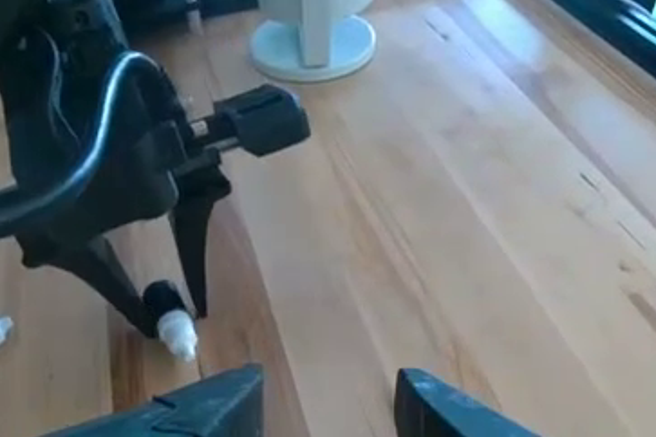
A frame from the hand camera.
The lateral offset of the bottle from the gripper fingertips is 0.07 m left.
